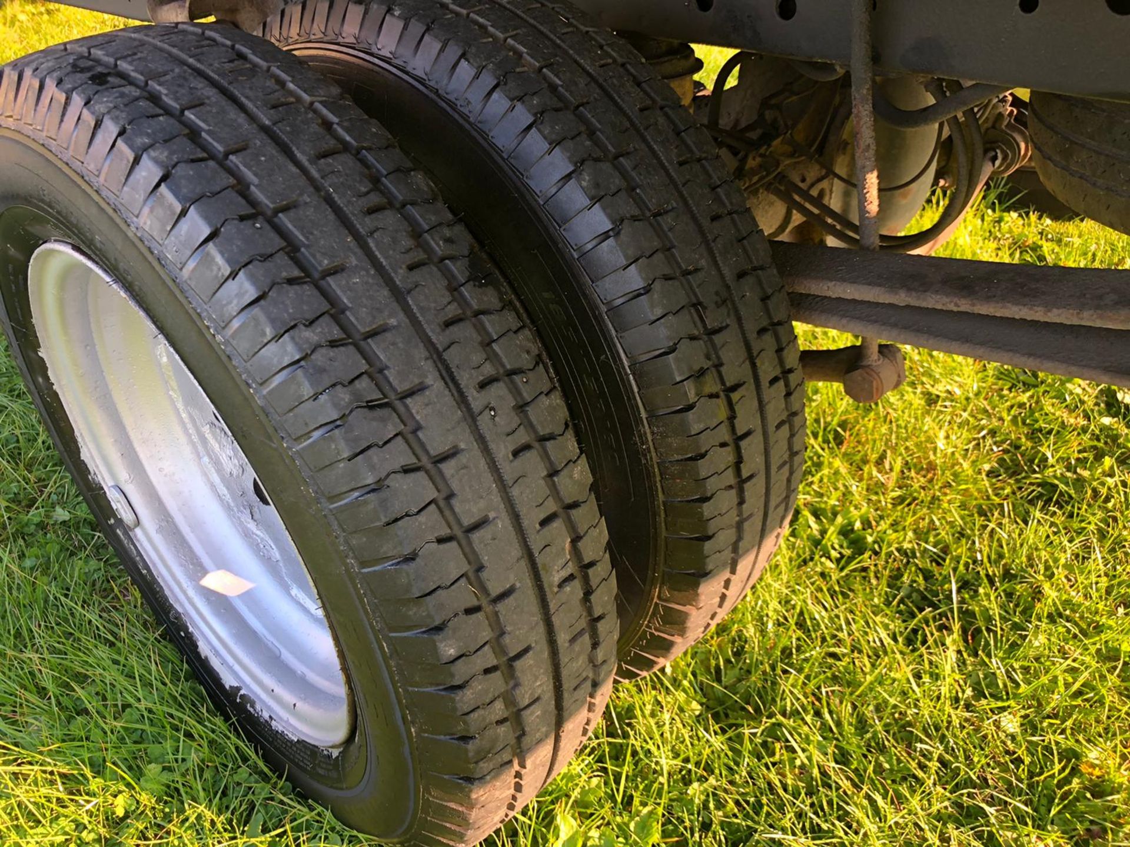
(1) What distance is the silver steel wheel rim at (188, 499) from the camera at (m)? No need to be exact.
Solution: It's about 1.16 m away.
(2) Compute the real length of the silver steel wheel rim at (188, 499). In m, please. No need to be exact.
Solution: It's about 0.42 m long.
